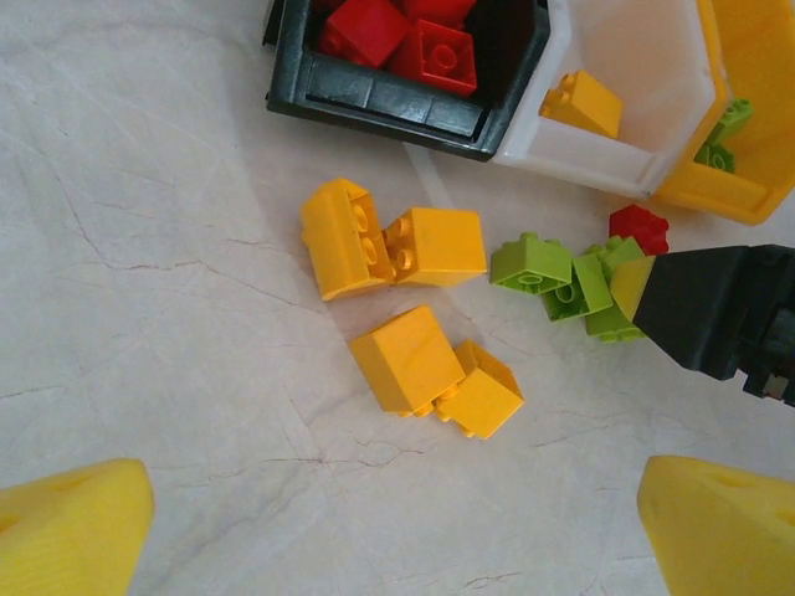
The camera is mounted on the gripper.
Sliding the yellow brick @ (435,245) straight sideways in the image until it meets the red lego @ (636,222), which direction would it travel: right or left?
Right.
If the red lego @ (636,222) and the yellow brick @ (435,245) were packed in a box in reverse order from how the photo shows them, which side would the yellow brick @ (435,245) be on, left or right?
Right.
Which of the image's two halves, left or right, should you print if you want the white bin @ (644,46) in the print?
Right.
